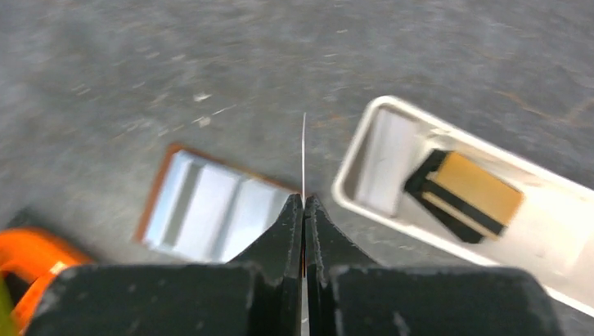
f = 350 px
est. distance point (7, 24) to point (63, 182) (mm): 166
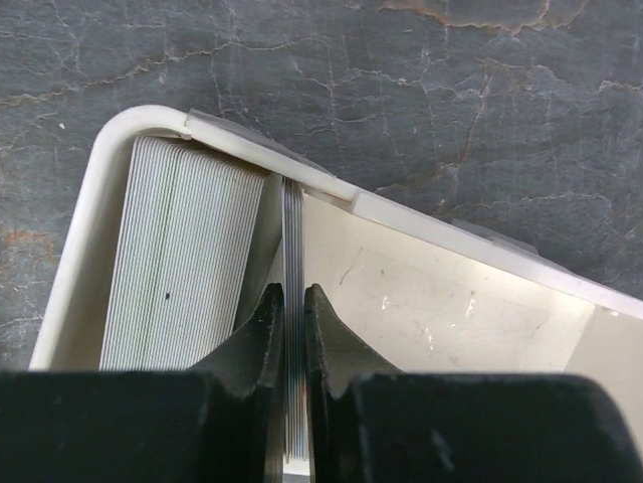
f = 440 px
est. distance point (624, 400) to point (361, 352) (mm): 212
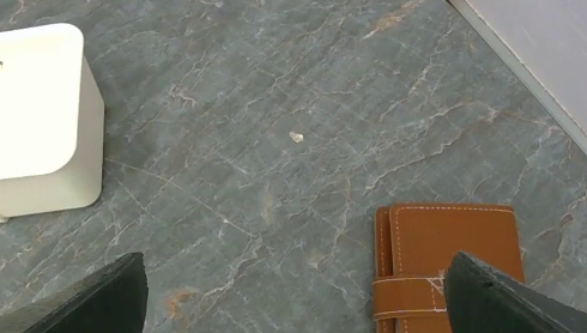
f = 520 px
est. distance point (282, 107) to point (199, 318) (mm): 145
